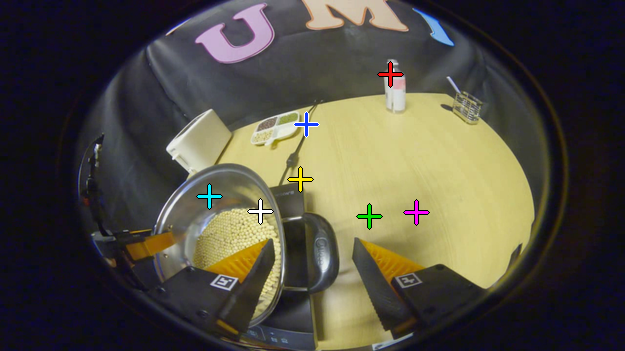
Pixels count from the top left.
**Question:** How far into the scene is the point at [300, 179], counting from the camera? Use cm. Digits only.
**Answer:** 32.7

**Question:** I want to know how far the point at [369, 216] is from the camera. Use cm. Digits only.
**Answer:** 23.7

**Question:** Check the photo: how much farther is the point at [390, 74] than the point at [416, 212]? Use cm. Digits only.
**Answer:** 7.9

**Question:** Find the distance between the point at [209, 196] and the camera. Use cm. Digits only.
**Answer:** 23.6

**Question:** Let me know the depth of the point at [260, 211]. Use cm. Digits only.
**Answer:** 22.1

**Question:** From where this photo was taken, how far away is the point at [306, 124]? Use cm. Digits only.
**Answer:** 44.3

